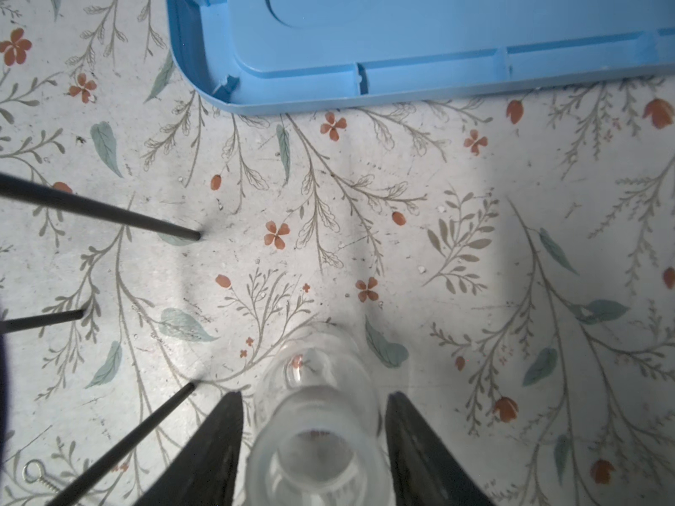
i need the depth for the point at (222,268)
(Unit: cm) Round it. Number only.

15

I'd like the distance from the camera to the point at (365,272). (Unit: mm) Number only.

150

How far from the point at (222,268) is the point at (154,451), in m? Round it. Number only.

0.09

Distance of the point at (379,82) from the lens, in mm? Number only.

151

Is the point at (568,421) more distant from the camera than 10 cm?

Yes

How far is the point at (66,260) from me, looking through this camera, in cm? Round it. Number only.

14

